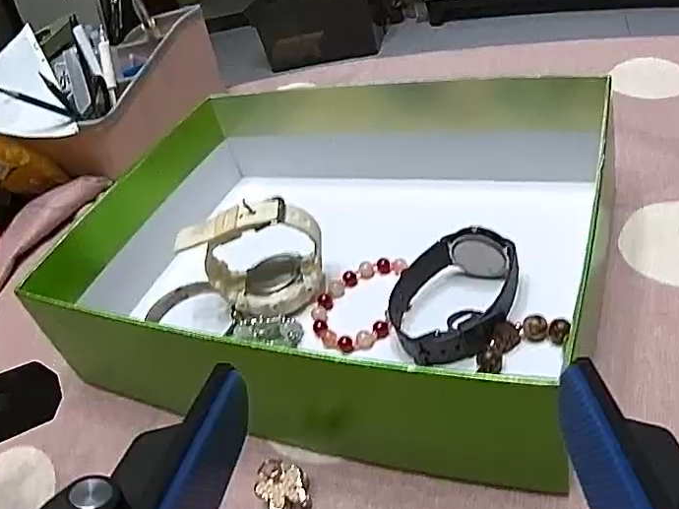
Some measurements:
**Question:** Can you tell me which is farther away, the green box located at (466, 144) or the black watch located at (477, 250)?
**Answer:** The green box sits farther back.

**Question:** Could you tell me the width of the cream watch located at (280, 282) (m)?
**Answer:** Something like 0.066 m.

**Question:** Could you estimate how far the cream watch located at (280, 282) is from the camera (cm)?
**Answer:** I'd estimate 31.7 cm.

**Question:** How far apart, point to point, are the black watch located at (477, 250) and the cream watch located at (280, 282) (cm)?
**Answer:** About 10.5 cm, straight-line.

